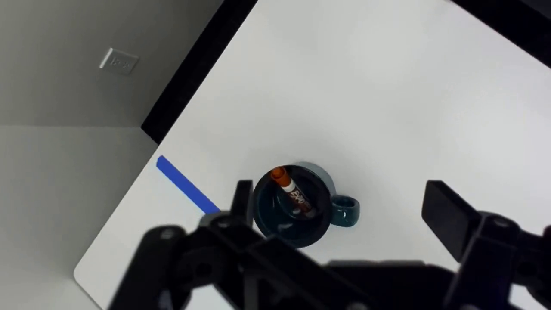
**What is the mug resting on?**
On the white table.

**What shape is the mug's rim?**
The mug's rim is round.

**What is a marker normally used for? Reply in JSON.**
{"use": "writing or drawing"}

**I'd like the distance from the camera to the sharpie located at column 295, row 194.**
0.401 m

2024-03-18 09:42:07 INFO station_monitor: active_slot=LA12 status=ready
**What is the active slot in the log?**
The active slot is LA12.

